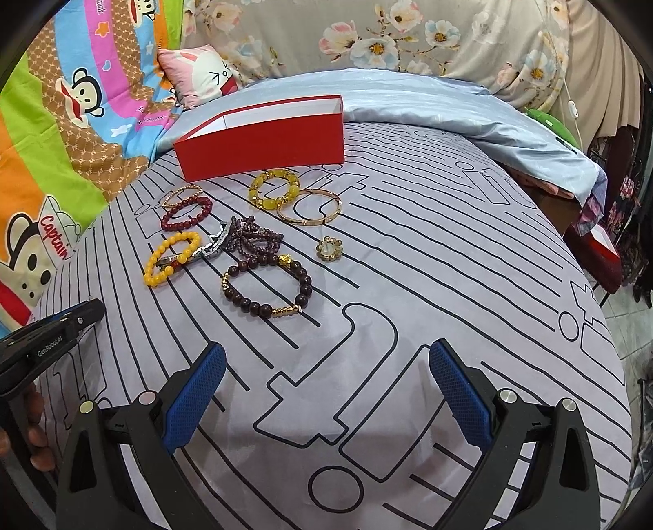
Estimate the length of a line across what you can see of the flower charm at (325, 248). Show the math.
Physical size ~ 1.9 cm
Endpoints: (316, 248), (342, 248)
Size in pixels = 342 - 316 = 26 px
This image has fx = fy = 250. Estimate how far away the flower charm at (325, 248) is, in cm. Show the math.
Distance = focal length * physical size / size in pixels = 250 * 1.9 / 26 = 18.3 cm
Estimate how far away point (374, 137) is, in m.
0.353
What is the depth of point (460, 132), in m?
0.401
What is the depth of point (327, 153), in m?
0.282
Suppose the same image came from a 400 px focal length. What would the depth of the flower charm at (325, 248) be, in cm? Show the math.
Distance = focal length * physical size / size in pixels = 400 * 1.9 / 26 = 29.2 cm
